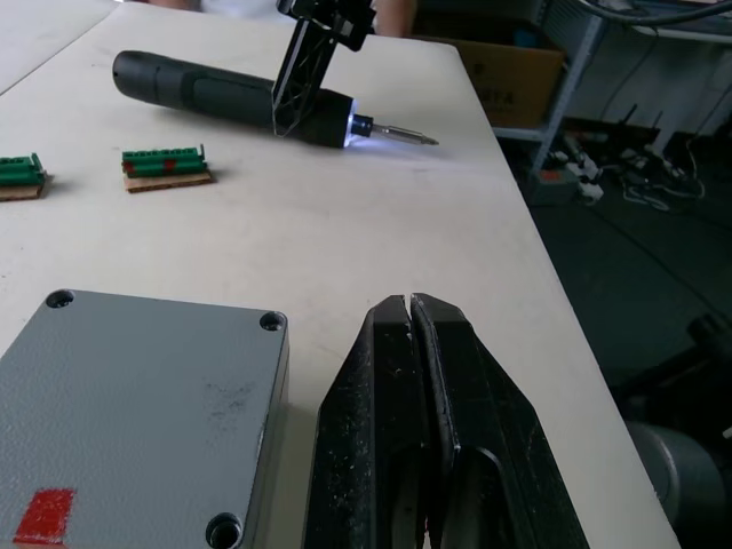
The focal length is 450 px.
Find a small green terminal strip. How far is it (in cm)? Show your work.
Location: (168, 160)
Edges: (122, 165), (204, 158)
Span in the image = √((204 - 122)² + (165 - 158)²) = 82 px
True span ≈ 4.8 cm
Depth = focal length × true span / span in the image = 450 × 4.8 / 82 = 26.3 cm
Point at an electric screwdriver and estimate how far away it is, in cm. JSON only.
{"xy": [153, 79], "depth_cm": 31.2}
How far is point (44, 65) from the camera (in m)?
0.381
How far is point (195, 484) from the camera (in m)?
0.107
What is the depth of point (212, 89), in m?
0.312
